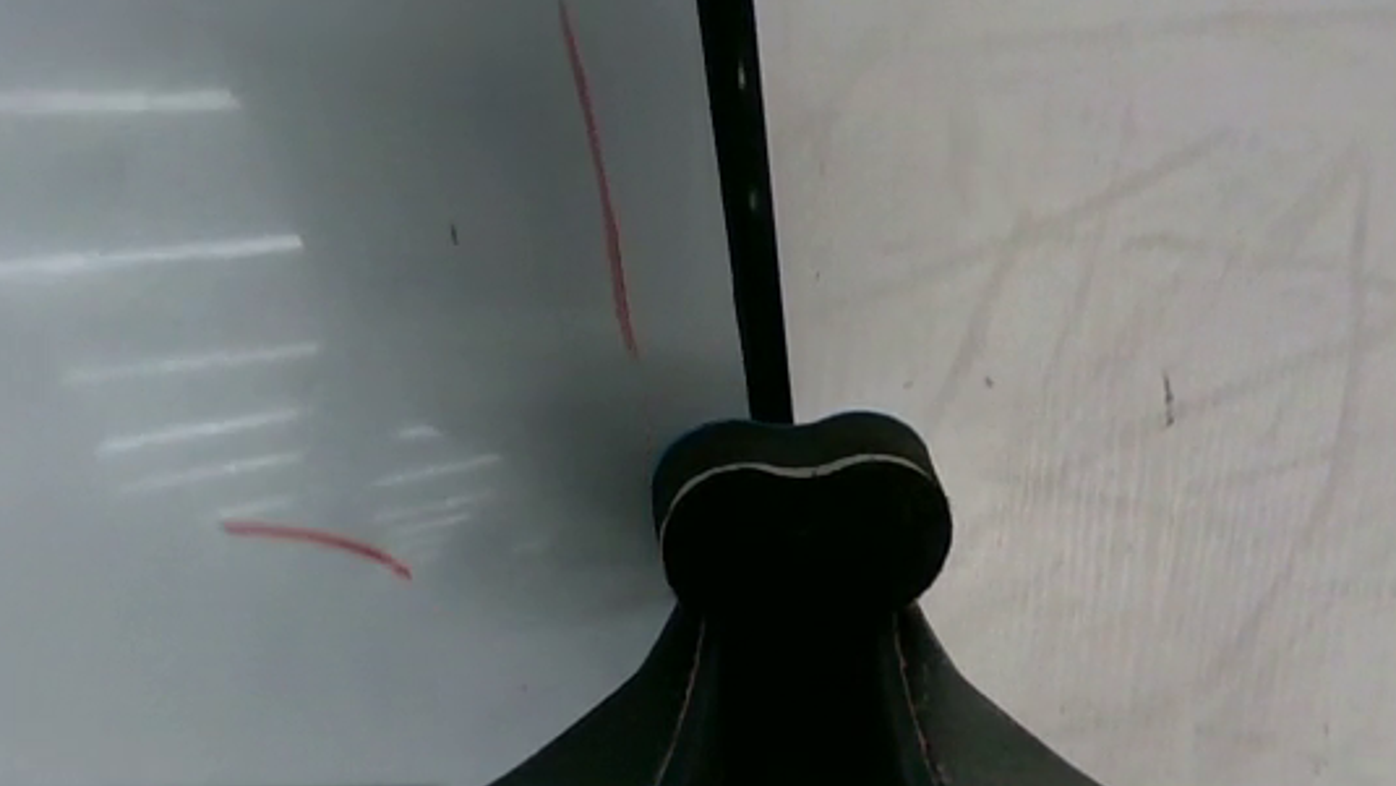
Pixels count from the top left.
Do you know how wide the small black eraser is (m)? Format: JSON
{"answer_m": 0.026}
Depth to the small black eraser, please. (in m) Format: JSON
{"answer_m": 0.136}
In the real world, how long is the small black eraser (m)? Format: JSON
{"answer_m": 0.039}
